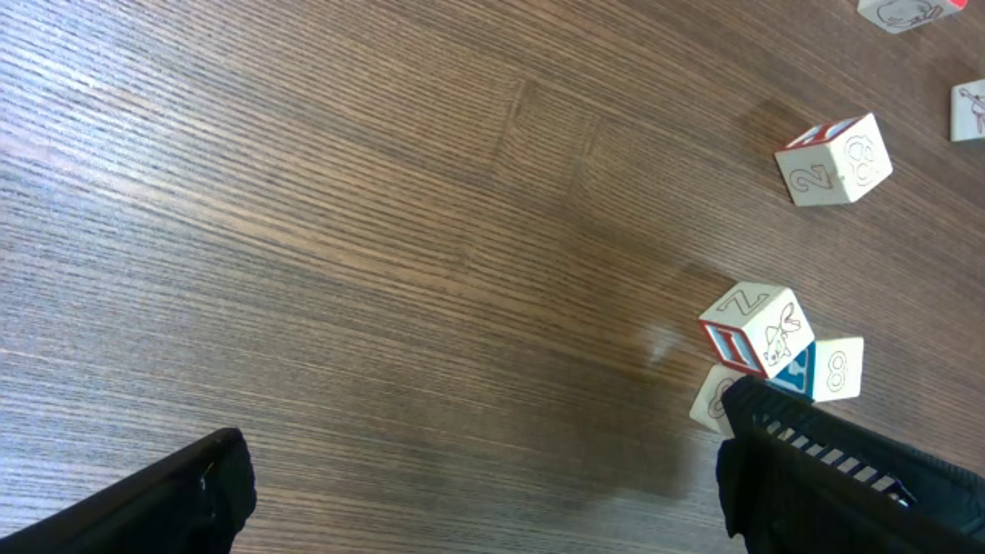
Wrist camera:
Estimate the left/right move needed to align the gripper with the pale cube near (710, 416). In centimetres, please. No need to be exact.
Answer:
Right by 10cm.
The block near (833, 162): left or right of the hand?
Answer:
Right.
Compute the depth of the pale cube near (710, 416) in camera coordinates. In centimetres, please. No need to be exact.
Answer:
About 24cm.
remaining gripper advance to the block near (833, 162) (centimetres)? No need to be exact.
Answer:
About 15cm.
